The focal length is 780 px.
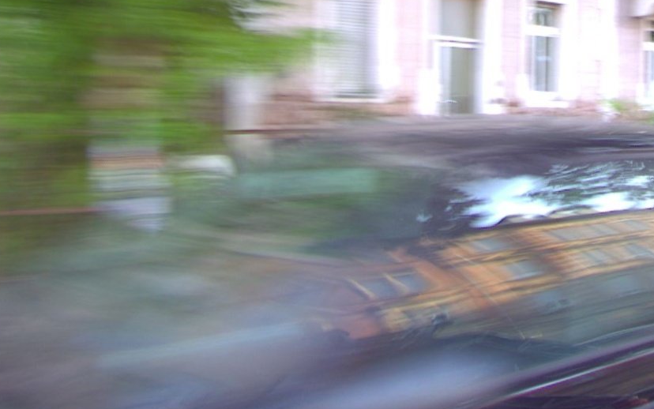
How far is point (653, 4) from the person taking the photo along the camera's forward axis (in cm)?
1574

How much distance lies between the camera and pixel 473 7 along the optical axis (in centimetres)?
1415

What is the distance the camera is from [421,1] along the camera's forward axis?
42.8ft

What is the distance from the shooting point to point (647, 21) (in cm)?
1636
